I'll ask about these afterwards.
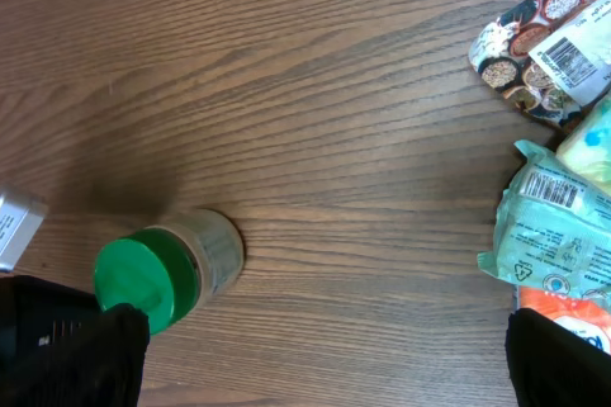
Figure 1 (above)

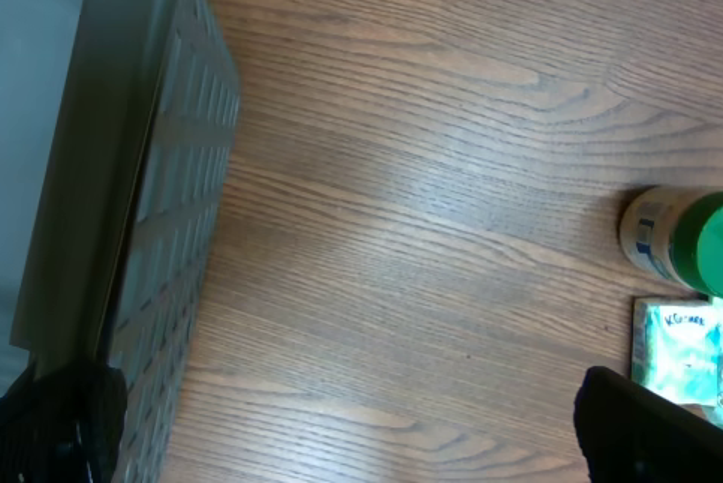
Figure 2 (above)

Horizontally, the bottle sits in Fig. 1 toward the left.
